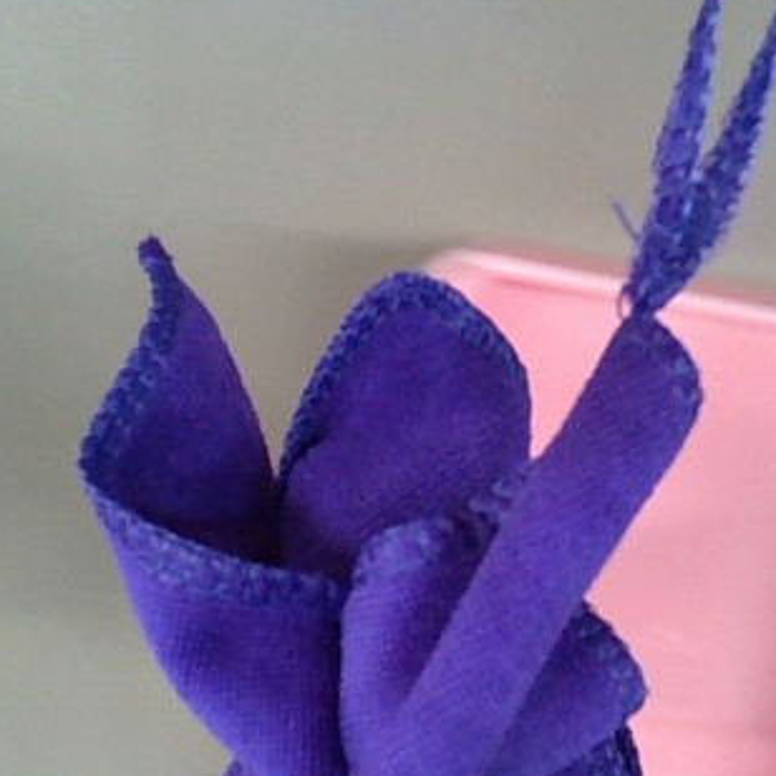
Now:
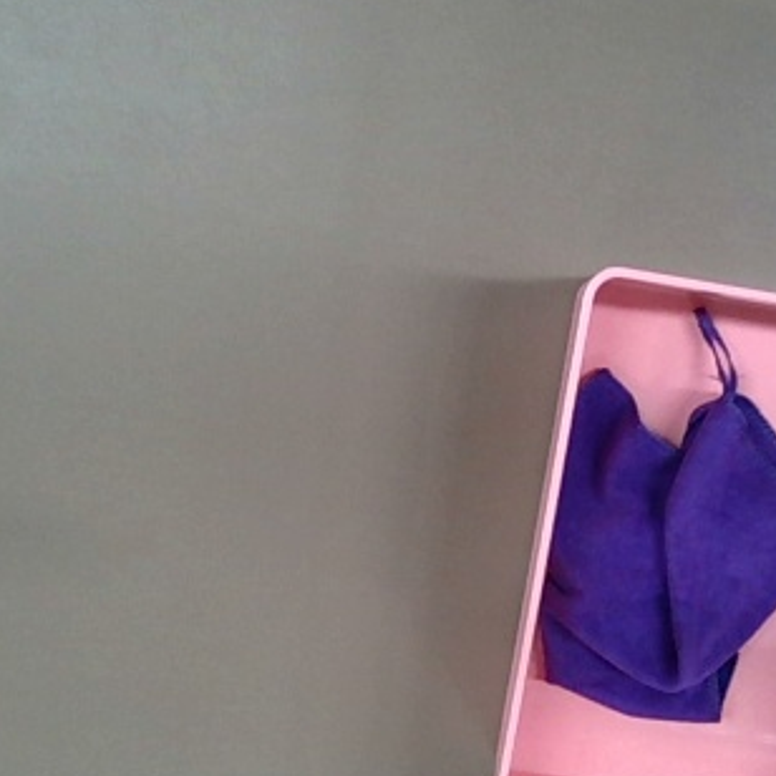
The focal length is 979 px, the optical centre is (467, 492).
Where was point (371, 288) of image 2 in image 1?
[174, 258]
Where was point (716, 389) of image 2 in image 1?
hidden
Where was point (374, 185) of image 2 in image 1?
[168, 109]
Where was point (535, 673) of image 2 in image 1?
hidden
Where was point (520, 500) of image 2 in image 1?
hidden
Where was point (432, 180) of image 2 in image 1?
[252, 103]
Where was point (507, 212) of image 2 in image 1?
[363, 153]
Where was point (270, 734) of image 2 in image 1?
out of view
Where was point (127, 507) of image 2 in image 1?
out of view
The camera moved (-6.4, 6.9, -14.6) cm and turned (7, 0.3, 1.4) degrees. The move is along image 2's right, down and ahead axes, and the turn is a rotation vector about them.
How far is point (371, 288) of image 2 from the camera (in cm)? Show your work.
Same point in image 1: (174, 258)
Lens distortion: small
With the camera's turn undone = (174, 258) rotated by (-7, -0.3, -1.4) degrees = (170, 388)
Parallax in x = 170 − 371 = -201 px
Pixels from centre = 170 − 467 = -297 px
Depth = (focal length × move right − pixels from centre × move ahead) ÷ parallax = (979 × (-6.4) − (-297) × (-14.6)) ÷ (-201) = (-6265.6 − 4336.2) ÷ (-201) = -10601.8 ÷ (-201) = 52.7 cm
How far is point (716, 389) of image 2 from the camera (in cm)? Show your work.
Same point in image 1: hidden, so can't triangulate
Depth ≈ 54.2 cm
